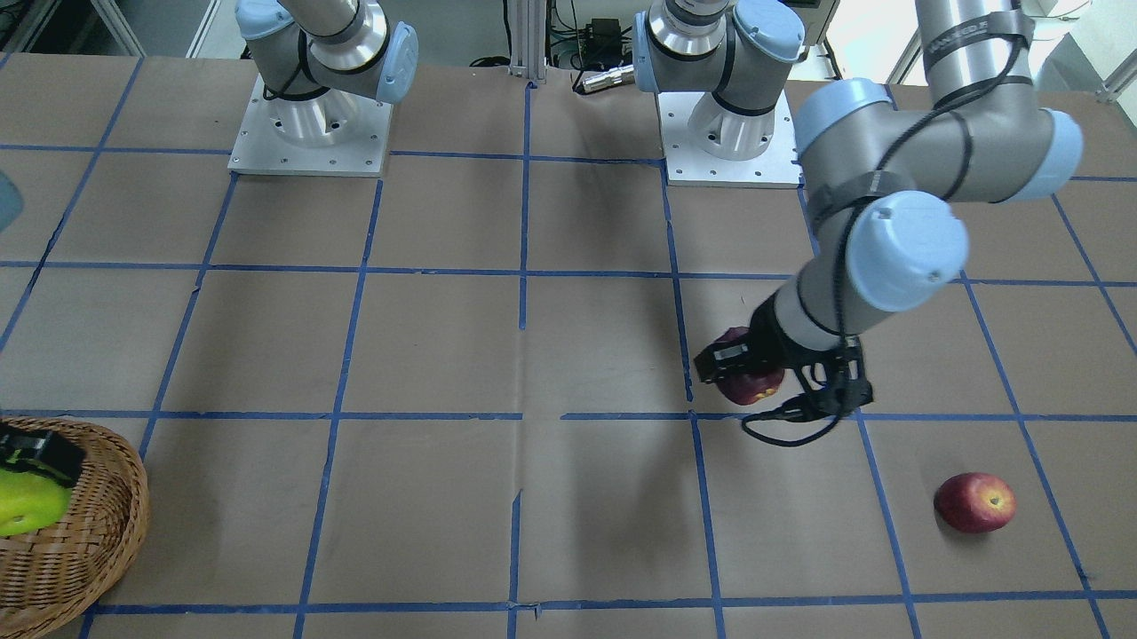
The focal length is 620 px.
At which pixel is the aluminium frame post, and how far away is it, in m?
(527, 18), 1.090 m
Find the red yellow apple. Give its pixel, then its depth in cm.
(966, 500), 76.6 cm
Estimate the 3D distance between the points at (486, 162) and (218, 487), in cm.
64.8
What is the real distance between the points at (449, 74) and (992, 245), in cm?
101.3
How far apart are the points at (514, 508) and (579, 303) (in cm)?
32.1
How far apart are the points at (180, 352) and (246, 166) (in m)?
0.348
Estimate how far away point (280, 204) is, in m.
1.016
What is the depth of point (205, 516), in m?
0.769
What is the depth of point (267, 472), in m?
0.799
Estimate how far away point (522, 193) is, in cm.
104.5
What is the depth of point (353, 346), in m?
0.896
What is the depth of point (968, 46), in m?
0.504
